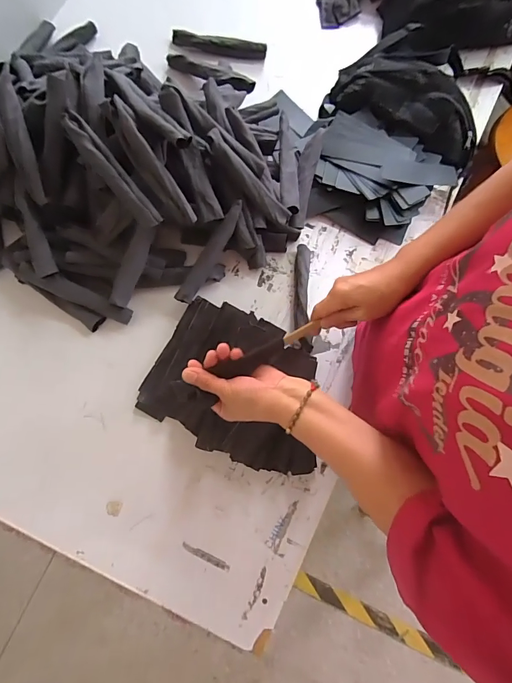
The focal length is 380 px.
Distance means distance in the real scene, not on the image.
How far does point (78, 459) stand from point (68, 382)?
0.125 metres

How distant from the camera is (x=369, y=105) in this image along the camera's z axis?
70.1cm

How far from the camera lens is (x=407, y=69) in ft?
2.265

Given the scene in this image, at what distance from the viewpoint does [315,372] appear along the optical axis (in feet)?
2.109

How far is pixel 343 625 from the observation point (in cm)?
130.3

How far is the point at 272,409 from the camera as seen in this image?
44.6 centimetres

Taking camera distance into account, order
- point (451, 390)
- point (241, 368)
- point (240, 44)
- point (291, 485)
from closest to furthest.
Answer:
point (451, 390) < point (241, 368) < point (291, 485) < point (240, 44)

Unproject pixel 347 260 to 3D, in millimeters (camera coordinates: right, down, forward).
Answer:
(167, -148, 698)

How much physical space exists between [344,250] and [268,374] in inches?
13.46

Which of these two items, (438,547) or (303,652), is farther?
(303,652)

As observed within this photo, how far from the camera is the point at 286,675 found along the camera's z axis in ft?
4.071

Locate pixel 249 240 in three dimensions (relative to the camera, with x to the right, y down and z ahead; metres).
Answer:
(-0.011, -0.167, 0.634)

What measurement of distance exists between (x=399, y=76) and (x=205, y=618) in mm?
958

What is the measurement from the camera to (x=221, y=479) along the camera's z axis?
62.0cm

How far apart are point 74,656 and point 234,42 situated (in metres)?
1.834

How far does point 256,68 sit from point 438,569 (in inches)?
35.03

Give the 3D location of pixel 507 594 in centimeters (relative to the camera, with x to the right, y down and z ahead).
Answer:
(15.1, 15.2, 23.0)

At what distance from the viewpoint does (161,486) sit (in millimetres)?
615

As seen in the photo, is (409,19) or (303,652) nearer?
(409,19)

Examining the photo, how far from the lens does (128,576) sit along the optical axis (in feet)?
1.937

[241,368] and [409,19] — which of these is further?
[409,19]

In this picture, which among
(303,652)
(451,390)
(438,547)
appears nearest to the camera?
(451,390)

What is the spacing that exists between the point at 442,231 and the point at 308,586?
1.331 m
